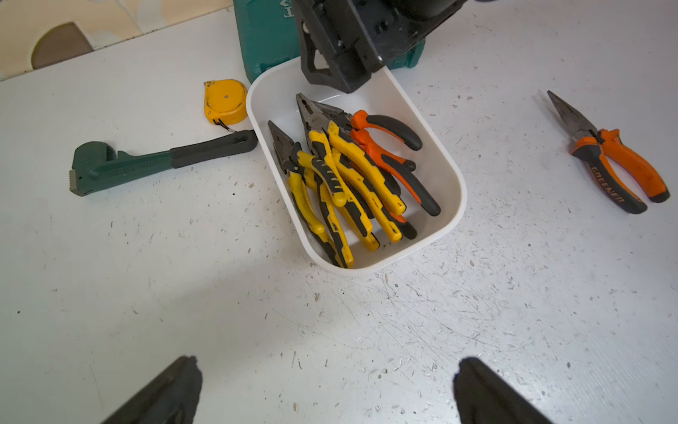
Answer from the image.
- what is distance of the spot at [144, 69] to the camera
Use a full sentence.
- Looking through the camera, the spot at [144, 69] is about 15.7 in away.
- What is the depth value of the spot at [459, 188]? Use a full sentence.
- The distance between the lens and the spot at [459, 188] is 10.0 in.
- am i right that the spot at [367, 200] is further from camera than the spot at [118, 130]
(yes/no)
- no
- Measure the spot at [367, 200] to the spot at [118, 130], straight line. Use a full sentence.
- Taking depth into account, the spot at [367, 200] and the spot at [118, 130] are 14.0 in apart.
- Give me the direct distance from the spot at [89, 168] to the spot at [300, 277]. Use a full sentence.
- A string stretched from the spot at [89, 168] to the spot at [300, 277] would measure 11.2 in.
